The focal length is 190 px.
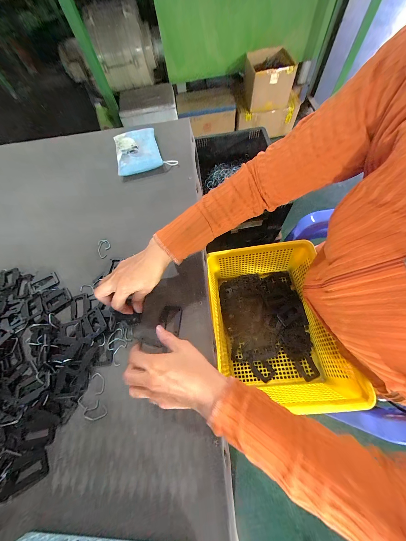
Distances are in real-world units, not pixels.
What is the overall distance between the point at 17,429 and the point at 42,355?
0.107m

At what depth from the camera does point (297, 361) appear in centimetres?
39.9

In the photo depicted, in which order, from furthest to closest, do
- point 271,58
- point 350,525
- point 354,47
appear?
point 271,58, point 354,47, point 350,525

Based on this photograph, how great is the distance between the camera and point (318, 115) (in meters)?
0.211

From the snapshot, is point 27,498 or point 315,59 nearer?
point 27,498

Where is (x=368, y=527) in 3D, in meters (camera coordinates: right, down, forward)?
(0.140, 0.218, 0.158)

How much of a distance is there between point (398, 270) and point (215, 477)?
328 mm

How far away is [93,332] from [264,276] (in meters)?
0.402

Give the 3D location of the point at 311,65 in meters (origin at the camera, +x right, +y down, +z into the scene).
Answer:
(0.939, -1.783, 1.623)

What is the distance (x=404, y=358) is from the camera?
0.523 feet

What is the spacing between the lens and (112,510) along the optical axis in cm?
24.1

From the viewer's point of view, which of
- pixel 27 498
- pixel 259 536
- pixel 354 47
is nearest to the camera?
pixel 27 498

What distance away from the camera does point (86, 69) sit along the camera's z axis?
3.681 feet

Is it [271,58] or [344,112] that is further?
[271,58]

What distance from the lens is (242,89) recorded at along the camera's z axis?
1564 millimetres

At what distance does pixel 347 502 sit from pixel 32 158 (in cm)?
102.4

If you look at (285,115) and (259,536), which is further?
(285,115)

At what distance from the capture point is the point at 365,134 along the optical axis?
176mm

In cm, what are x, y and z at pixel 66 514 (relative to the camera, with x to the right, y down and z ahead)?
(-17.7, 31.7, 24.3)

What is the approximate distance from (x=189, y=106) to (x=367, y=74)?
5.522ft

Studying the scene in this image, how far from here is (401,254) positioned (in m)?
0.153

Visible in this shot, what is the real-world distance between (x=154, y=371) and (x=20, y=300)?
341mm

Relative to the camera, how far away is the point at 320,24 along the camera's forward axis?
1.472 meters
